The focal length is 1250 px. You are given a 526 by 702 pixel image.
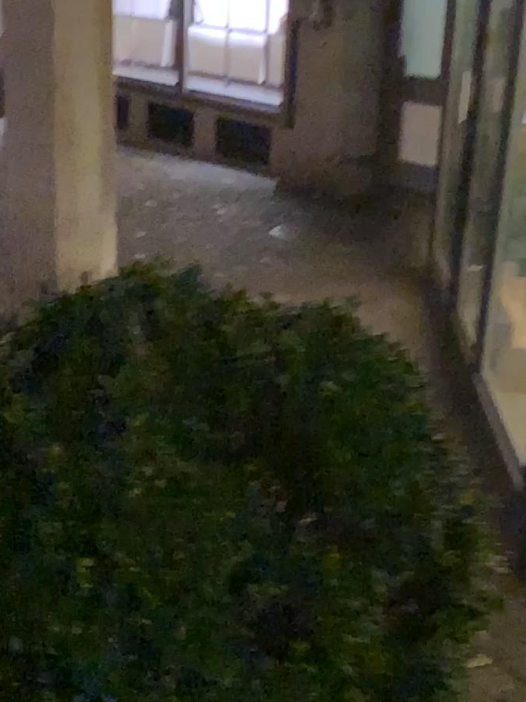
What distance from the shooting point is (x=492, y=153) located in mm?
4098

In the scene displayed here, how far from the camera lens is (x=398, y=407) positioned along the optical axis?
4.94ft

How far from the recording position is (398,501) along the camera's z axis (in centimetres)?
144

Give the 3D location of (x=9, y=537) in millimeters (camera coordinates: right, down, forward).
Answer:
(-263, 194, 1309)

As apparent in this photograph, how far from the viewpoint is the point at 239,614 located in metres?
1.37

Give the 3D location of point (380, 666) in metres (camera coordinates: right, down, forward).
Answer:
(0.13, 0.35, 1.36)

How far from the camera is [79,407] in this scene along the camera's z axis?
144 cm

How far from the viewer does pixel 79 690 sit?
4.15 feet

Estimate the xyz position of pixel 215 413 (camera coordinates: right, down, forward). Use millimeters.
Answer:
(-55, 72, 1450)

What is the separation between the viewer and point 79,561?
125 cm

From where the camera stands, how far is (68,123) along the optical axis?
462cm

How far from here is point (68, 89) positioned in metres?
4.59
